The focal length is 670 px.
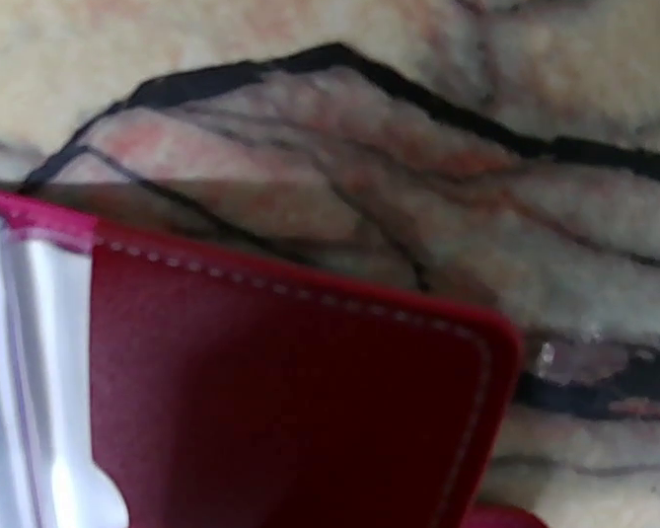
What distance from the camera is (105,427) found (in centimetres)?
9.6

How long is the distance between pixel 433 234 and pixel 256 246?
0.025m

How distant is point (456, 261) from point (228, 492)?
0.046 metres

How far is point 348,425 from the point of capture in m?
0.082

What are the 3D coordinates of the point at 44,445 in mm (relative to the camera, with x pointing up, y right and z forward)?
(-32, -48, 104)

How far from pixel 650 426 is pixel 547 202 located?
4.5 cm

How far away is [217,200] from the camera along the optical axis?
91 mm

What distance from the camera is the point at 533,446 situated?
101 millimetres

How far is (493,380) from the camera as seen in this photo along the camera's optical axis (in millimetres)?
76

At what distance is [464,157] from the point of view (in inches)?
3.34

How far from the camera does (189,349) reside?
0.085 m

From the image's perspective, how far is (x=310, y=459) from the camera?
8.5cm

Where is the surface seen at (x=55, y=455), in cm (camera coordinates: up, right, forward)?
(-3.4, -4.6, 10.4)

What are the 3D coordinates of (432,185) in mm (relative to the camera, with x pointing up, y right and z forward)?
(10, 14, 87)

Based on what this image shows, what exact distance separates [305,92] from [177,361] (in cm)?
3.9

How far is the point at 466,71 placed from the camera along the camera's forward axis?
81 mm

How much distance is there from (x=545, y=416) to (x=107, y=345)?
0.222 ft
